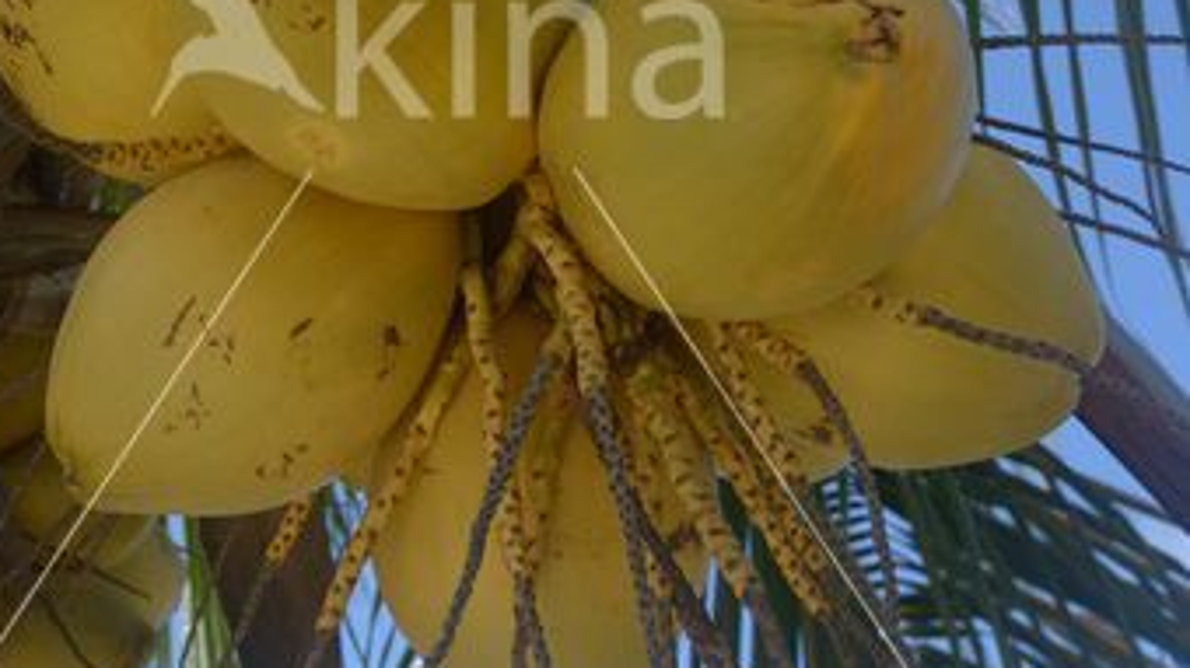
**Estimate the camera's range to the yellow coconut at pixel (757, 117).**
52.9 in

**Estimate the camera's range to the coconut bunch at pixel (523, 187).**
57.7 in

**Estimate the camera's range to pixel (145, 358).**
58.2 in

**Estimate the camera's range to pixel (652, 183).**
53.4 in

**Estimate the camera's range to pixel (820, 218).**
53.6 in

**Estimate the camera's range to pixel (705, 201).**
53.1 in

